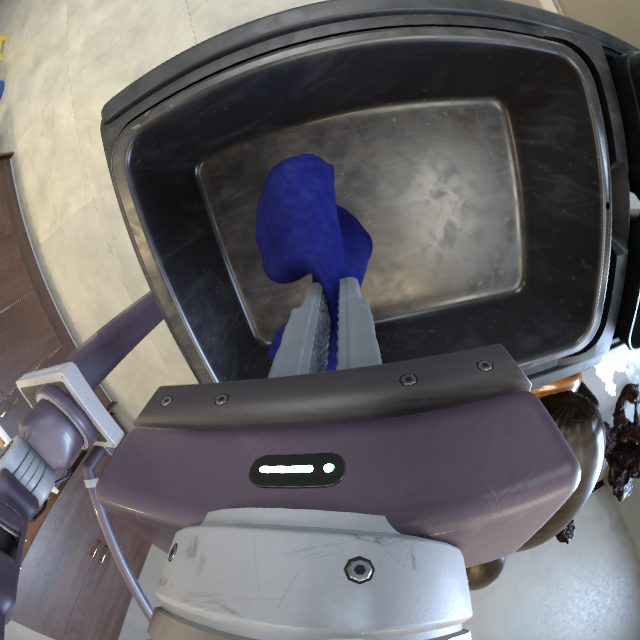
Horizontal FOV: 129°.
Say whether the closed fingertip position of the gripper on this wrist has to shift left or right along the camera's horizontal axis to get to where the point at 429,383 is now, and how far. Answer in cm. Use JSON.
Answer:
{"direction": "right", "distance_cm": 1.6}

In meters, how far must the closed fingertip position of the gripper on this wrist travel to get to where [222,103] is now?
0.261

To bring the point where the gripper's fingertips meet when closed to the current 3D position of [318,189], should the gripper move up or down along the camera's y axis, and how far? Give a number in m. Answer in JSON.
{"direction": "up", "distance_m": 0.066}

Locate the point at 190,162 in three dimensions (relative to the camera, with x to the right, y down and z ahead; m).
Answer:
(-0.195, -0.238, 0.353)

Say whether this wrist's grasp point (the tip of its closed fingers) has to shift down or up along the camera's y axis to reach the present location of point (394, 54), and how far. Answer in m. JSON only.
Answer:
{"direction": "up", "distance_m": 0.263}

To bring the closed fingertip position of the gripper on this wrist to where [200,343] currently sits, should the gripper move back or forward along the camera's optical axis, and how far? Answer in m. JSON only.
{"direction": "forward", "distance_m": 0.173}

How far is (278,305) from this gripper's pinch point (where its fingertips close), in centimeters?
30.7

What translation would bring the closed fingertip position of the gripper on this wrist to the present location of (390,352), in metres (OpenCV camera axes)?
(0.098, 0.065, 0.239)

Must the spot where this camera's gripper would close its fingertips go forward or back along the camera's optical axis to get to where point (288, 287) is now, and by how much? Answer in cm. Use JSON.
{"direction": "forward", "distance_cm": 28.0}

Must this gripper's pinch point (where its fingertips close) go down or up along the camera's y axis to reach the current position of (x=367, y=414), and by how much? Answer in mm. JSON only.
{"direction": "down", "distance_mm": 36}

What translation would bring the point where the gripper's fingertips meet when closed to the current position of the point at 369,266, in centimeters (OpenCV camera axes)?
(6.8, -6.9, 25.4)

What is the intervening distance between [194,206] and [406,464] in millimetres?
436

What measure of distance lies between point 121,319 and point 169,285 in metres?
0.414

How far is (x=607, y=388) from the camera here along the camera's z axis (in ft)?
4.726

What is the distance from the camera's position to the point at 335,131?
0.347 meters

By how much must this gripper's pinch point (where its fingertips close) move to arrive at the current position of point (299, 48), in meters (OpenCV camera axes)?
(-0.030, -0.248, 0.001)

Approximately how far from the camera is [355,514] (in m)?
0.037

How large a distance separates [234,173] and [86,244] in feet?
4.779

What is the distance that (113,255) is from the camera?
121.9cm

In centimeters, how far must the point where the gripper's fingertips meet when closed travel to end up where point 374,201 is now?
27.1
